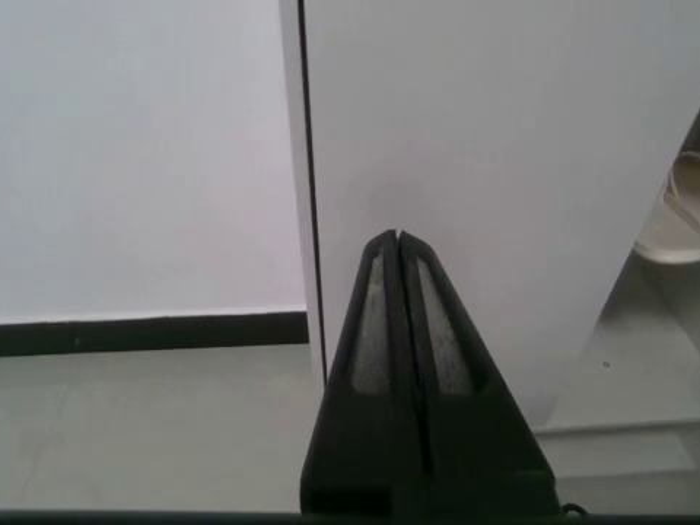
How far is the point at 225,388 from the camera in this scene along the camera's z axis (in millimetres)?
693

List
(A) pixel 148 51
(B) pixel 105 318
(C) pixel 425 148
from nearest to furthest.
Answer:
(C) pixel 425 148 < (A) pixel 148 51 < (B) pixel 105 318

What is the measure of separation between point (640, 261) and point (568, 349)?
15.02 inches

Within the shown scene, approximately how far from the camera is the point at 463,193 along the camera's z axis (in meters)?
0.29

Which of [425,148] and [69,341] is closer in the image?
[425,148]

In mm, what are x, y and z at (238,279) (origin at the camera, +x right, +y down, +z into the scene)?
(-155, 23, 675)

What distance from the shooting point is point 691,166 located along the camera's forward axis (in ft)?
1.55

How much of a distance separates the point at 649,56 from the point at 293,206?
42.3 cm

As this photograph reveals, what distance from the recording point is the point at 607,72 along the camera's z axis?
249 millimetres

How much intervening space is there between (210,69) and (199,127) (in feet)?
0.22

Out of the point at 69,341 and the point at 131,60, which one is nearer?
the point at 131,60

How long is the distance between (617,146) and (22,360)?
0.82 m

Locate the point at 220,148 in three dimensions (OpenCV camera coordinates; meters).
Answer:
(-0.146, -0.130, 0.548)

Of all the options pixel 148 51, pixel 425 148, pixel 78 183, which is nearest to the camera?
pixel 425 148

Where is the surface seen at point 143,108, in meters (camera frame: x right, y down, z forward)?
(-0.218, -0.163, 0.515)

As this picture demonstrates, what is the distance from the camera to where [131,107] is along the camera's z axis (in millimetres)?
514

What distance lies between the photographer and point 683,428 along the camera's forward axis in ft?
1.98

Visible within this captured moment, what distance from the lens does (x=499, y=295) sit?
349 mm

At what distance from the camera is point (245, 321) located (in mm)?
714

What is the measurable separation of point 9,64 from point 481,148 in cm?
48.0

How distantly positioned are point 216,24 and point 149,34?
0.07 meters

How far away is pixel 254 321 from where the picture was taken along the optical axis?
2.347 feet

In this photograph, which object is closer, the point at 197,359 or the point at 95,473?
the point at 95,473
